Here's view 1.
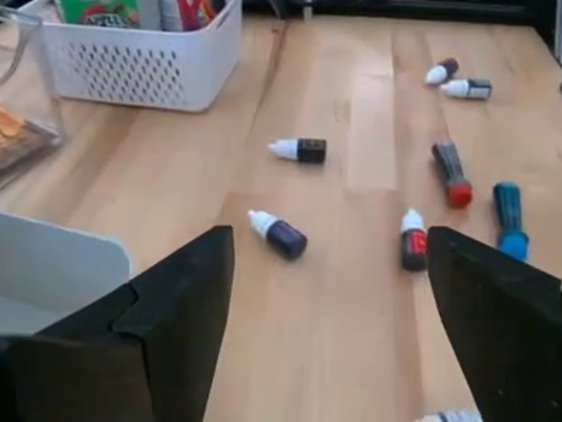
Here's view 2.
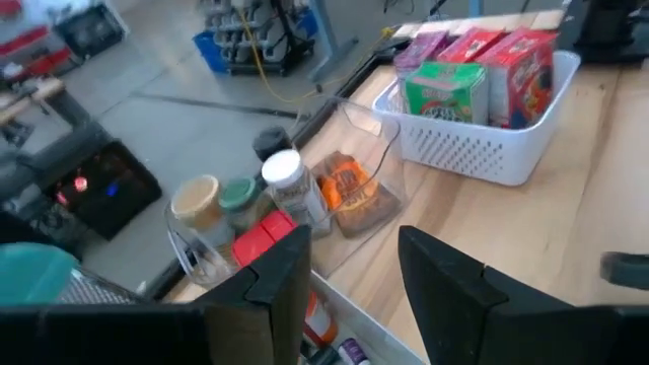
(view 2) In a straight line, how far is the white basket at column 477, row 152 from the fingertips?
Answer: 29.0 cm.
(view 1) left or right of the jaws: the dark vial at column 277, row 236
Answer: Left.
